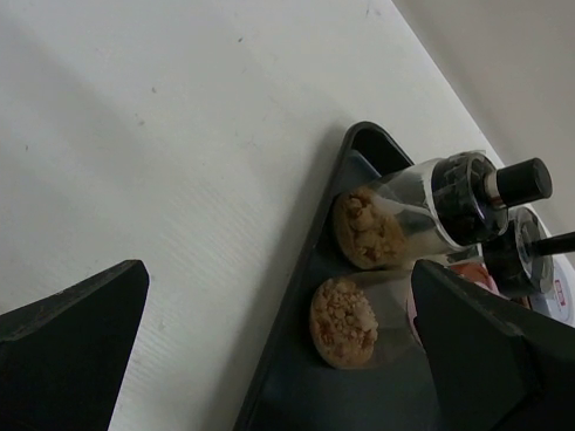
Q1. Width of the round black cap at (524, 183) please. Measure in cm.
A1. Somewhere near 2.9 centimetres.

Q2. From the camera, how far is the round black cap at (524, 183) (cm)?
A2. The round black cap at (524, 183) sits about 25.8 centimetres away.

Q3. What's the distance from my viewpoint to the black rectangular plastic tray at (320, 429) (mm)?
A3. That's 285 millimetres.

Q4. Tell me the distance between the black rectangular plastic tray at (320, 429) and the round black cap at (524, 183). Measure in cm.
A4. I get 19.2 centimetres.

